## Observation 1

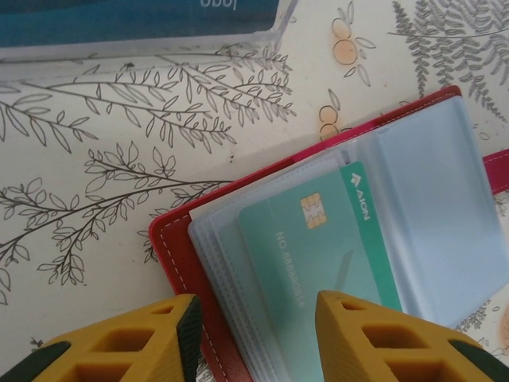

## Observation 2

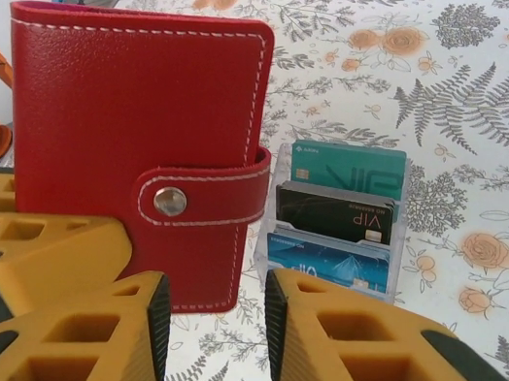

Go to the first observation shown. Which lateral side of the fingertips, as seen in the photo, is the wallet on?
right
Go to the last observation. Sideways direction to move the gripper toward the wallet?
left
